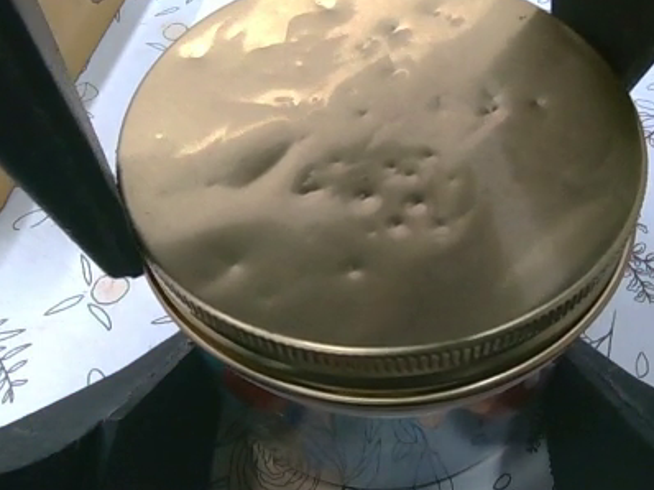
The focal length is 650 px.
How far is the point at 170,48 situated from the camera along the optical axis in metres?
0.11

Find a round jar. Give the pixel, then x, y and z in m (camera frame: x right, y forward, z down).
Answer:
(368, 456), at (0.007, 0.112, 0.037)

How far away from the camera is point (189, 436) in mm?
121

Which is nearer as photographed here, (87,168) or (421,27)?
(87,168)

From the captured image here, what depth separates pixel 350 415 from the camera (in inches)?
3.66

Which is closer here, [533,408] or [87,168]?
[87,168]

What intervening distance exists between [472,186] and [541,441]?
74 millimetres

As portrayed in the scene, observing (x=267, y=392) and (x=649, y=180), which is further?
(x=649, y=180)

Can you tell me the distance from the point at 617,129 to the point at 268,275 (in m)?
0.06

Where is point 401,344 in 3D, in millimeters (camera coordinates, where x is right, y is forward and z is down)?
(9, 79, 12)

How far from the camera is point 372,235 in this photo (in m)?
0.09

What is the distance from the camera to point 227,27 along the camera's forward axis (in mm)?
115

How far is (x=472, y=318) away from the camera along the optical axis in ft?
0.26

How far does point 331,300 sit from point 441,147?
1.18 inches

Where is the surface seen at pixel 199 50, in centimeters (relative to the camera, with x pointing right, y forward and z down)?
(-2.1, 11.2, -3.3)

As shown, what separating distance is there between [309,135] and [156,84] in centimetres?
2.8

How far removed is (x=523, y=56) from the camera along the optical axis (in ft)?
0.35

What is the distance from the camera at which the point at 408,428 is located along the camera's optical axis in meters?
0.10
